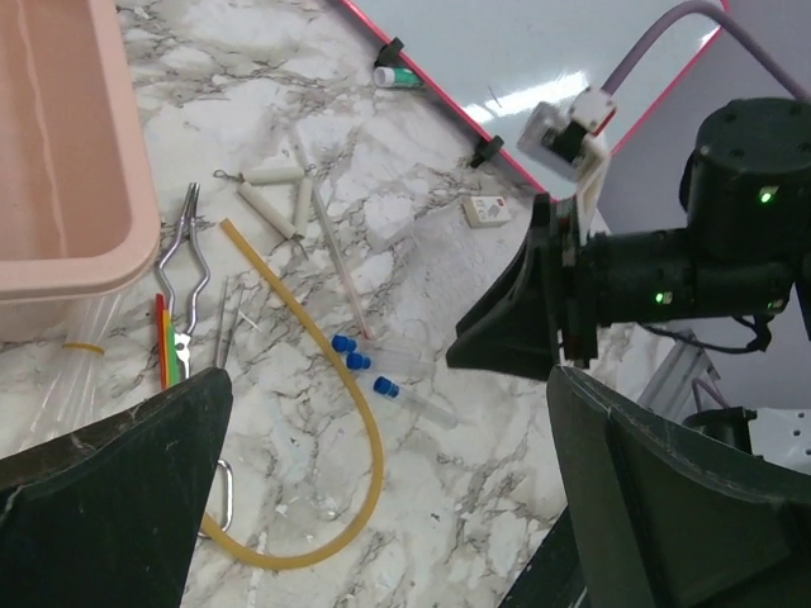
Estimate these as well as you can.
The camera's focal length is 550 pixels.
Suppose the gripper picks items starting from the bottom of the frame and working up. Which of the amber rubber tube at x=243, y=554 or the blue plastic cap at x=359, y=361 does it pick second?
The blue plastic cap
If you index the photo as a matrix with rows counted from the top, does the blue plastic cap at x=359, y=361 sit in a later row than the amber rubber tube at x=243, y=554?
No
